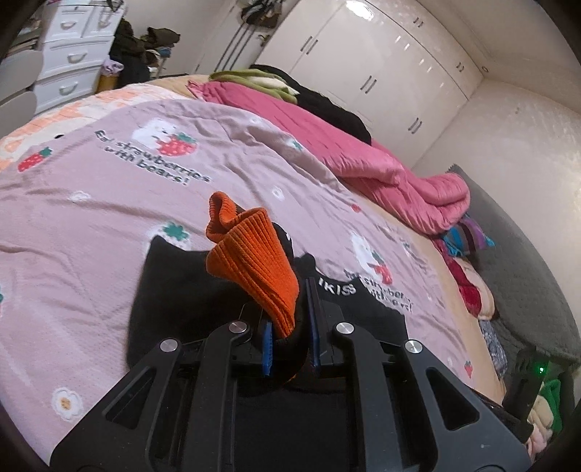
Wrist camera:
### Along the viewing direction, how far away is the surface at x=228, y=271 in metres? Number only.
0.085

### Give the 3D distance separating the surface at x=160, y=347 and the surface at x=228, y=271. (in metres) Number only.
0.041

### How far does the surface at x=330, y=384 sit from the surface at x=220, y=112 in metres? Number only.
0.653

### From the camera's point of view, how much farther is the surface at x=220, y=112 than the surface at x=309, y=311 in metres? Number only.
0.444

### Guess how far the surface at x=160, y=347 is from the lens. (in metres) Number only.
0.061

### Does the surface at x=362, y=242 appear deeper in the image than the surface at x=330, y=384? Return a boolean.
True

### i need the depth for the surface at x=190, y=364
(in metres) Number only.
0.062

